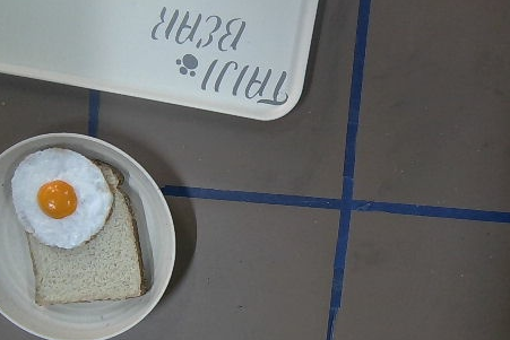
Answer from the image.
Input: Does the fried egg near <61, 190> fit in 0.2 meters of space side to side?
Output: Yes.
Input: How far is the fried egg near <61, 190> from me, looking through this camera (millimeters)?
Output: Approx. 474 millimeters.
